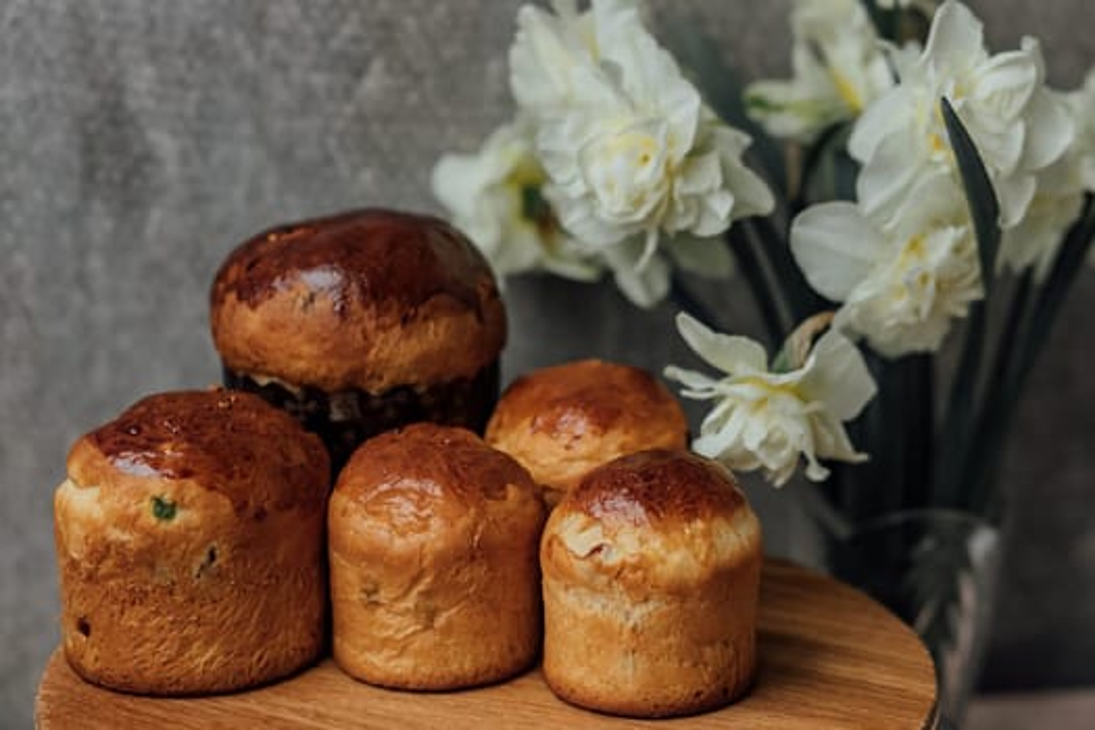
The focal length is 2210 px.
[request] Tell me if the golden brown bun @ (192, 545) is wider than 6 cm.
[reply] Yes
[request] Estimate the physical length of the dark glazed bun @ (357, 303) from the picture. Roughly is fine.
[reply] 11 cm
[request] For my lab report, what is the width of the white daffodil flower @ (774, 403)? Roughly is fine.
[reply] 7 cm
